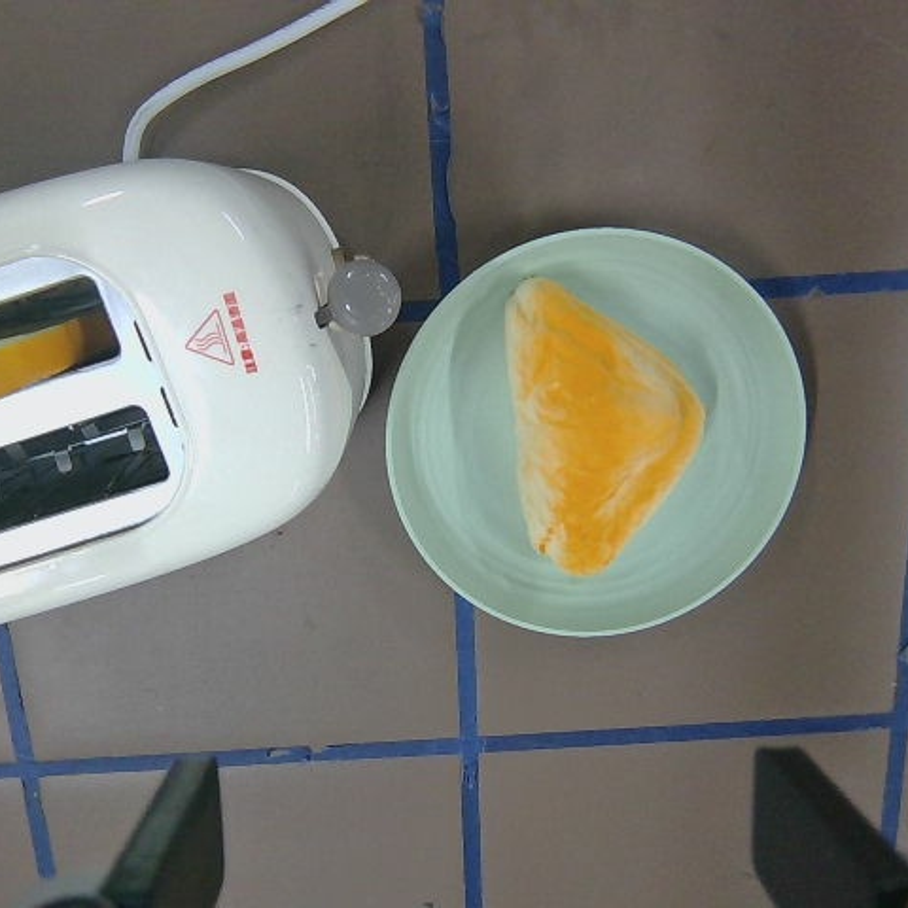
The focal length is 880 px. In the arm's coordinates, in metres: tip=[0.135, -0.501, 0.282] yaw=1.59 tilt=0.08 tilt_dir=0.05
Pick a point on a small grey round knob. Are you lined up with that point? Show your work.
Small grey round knob: at (364, 292)
Where the gripper would land: (439, 467)
Error right in the picture ~ -0.025 m
Error up in the picture ~ 0.086 m
Picture right, in the arm's axes = (cos(yaw), sin(yaw)) = (cos(1.59), sin(1.59)) = (-0.019, 1.000)
Picture up, in the arm's axes = (-sin(yaw), cos(yaw)) = (-1.000, -0.019)
Move = error right * picture right + error up * picture up = -0.025 * (-0.019, 1.000) + 0.086 * (-1.000, -0.019) = (-0.086, -0.027) m
Target = tip + move = (0.135, -0.501) + (-0.086, -0.027) = (0.049, -0.528) m
Length of the move = sqrt((-0.086)**2 + (-0.027)**2) = 0.090 m
Lined up (within 0.02 m)? 0.090 >= 0.02, so no
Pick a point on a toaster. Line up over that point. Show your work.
Toaster: at (86, 379)
Where the gripper would land: (439, 467)
Error right in the picture ~ -0.112 m
Error up in the picture ~ 0.061 m
Picture right, in the arm's axes = (cos(yaw), sin(yaw)) = (cos(1.59), sin(1.59)) = (-0.019, 1.000)
Picture up, in the arm's axes = (-sin(yaw), cos(yaw)) = (-1.000, -0.019)
Move = error right * picture right + error up * picture up = -0.112 * (-0.019, 1.000) + 0.061 * (-1.000, -0.019) = (-0.059, -0.113) m
Target = tip + move = (0.135, -0.501) + (-0.059, -0.113) = (0.076, -0.614) m
Length of the move = sqrt((-0.059)**2 + (-0.113)**2) = 0.127 m
Lined up already (within 0.02 m)? 0.127 >= 0.02, so no
